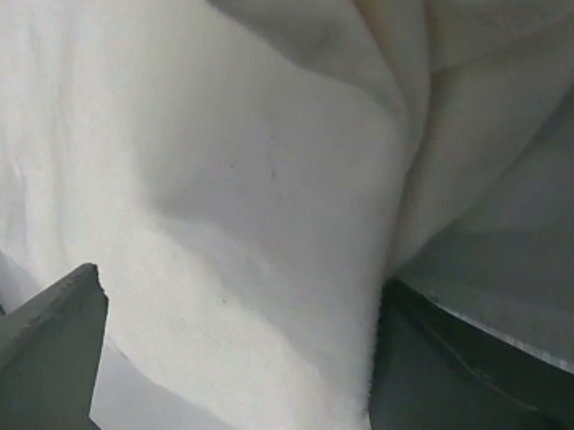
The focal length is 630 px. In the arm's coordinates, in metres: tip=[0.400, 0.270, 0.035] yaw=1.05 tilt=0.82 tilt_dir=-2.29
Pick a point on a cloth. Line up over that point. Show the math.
Cloth: pixel (239, 45)
Where the gripper would land: (229, 274)
Gap right in the picture ≈ -0.001 m
Gap up in the picture ≈ 0.058 m
Picture right, in the arm's axes = (cos(yaw), sin(yaw)) = (cos(1.05), sin(1.05)) = (0.498, 0.867)
Picture up, in the arm's axes = (-sin(yaw), cos(yaw)) = (-0.867, 0.498)
Move = gap right * picture right + gap up * picture up = -0.001 * (0.498, 0.867) + 0.058 * (-0.867, 0.498) = (-0.051, 0.028) m
New position = tip + move = (0.400, 0.270) + (-0.051, 0.028) = (0.349, 0.298) m
Distance to move = sqrt((-0.051)^2 + 0.028^2) = 0.058 m
Lined up to begin with (within 0.02 m)? 0.058 >= 0.02, so no
